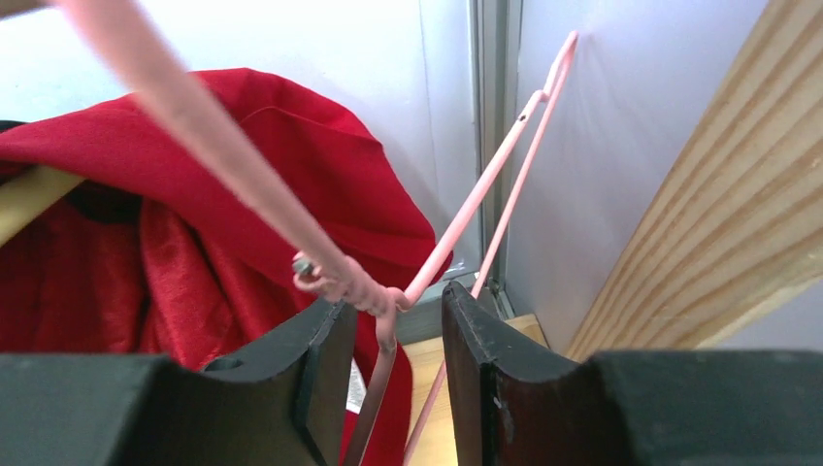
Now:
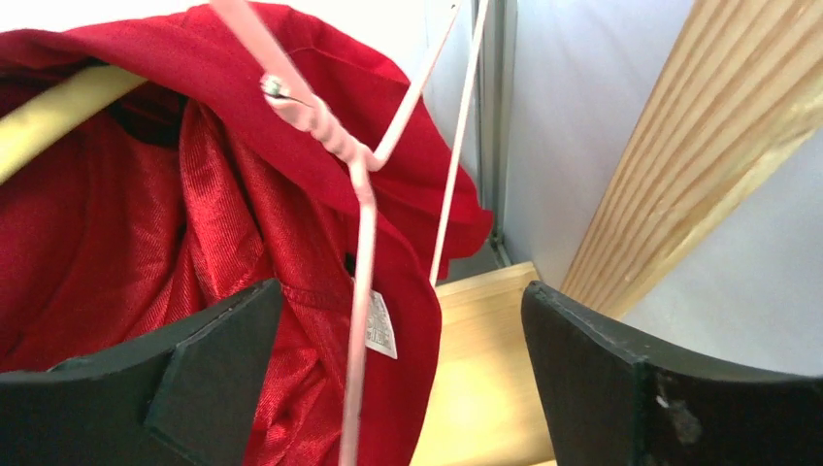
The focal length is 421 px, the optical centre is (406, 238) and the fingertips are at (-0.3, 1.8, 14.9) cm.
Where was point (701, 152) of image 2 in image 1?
[709, 271]
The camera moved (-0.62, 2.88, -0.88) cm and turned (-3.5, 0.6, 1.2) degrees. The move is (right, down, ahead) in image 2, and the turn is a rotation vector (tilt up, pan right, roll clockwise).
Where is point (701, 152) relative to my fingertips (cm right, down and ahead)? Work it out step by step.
Match in image 1: (709, 271)
Lens distortion: small
Without the rotation = (709, 271) rotated by (3.5, -0.6, -1.2) degrees = (702, 239)
Disparity in y = 239 - 152 = 87 px
Pixels from centre = 239 - 238 = 1 px
Depth = (focal length × move down - pixels from centre × move ahead) / disparity = (421 × 2.88 - 1 × (-0.88)) / 87 = (1212.48 - (-0.88)) / 87 = 1213.36 / 87 = 13.9 cm
Right of the camera ≈ 9.9 cm
Down from the camera ≈ -2.9 cm
From the fingertips = (right, down, depth) - fingertips = (9.9, -2.9, 13.9) - (-0.3, 1.8, 14.9) = (10.2, -4.7, -1.0) cm
Between the fingers? no
